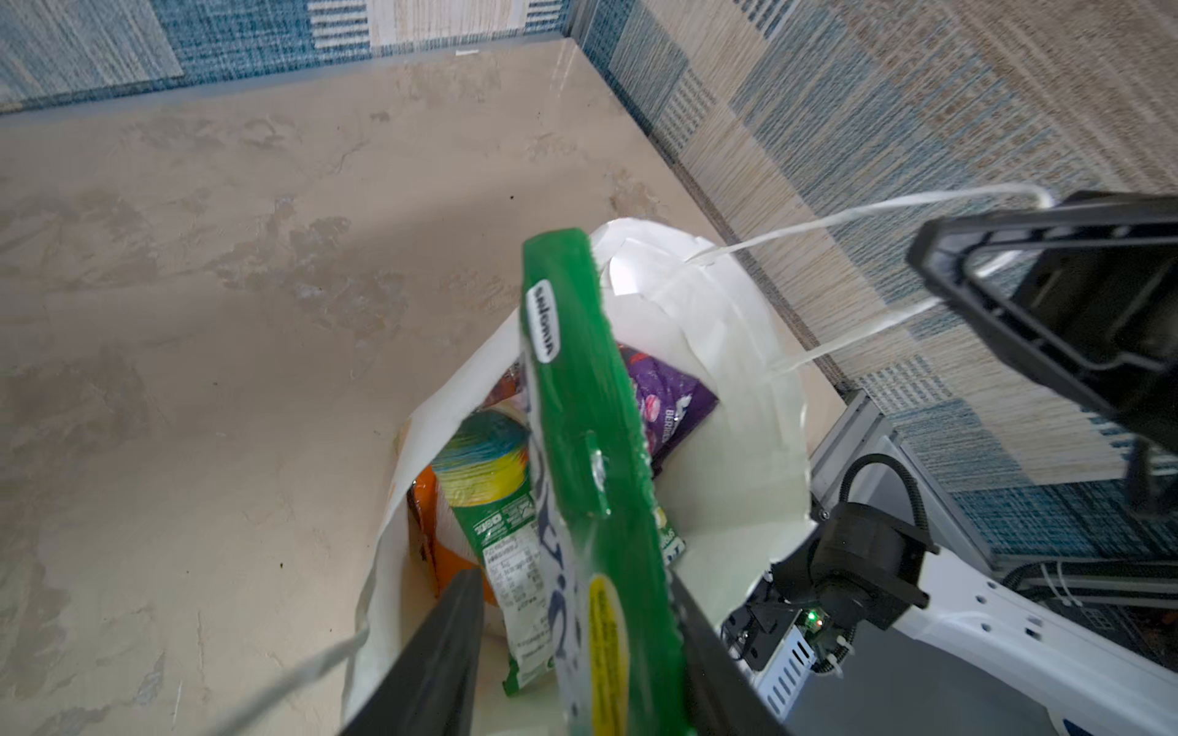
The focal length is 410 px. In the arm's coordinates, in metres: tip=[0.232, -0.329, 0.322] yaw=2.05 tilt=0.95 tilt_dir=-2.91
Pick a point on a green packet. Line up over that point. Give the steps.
Green packet: at (615, 586)
Going straight down, the gripper lands at: (562, 593)
Error right in the image: about 0.003 m
Error up in the image: about 0.002 m
Image right, in the arm's axes = (cos(yaw), sin(yaw)) = (cos(2.05), sin(2.05)) = (-0.461, 0.887)
Image up, in the arm's axes = (-sin(yaw), cos(yaw)) = (-0.887, -0.461)
Move = error right * image right + error up * image up = 0.003 * (-0.461, 0.887) + 0.002 * (-0.887, -0.461) = (-0.003, 0.002) m
Goal = tip + move = (0.232, -0.329) + (-0.003, 0.002) = (0.229, -0.327) m
Distance to move = sqrt((-0.003)^2 + 0.002^2) = 0.004 m
Lined up before moving (within 0.02 m)? 0.004 < 0.02, so yes
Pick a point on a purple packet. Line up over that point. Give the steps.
Purple packet: at (677, 400)
Going straight down, the gripper lands at: (562, 593)
Error right in the image: about 0.121 m
Error up in the image: about 0.097 m
Image right, in the arm's axes = (cos(yaw), sin(yaw)) = (cos(2.05), sin(2.05)) = (-0.461, 0.887)
Image up, in the arm's axes = (-sin(yaw), cos(yaw)) = (-0.887, -0.461)
Move = error right * image right + error up * image up = 0.121 * (-0.461, 0.887) + 0.097 * (-0.887, -0.461) = (-0.142, 0.063) m
Goal = tip + move = (0.232, -0.329) + (-0.142, 0.063) = (0.090, -0.266) m
Distance to move = sqrt((-0.142)^2 + 0.063^2) = 0.155 m
Lined up before moving (within 0.02 m)? 0.155 >= 0.02, so no
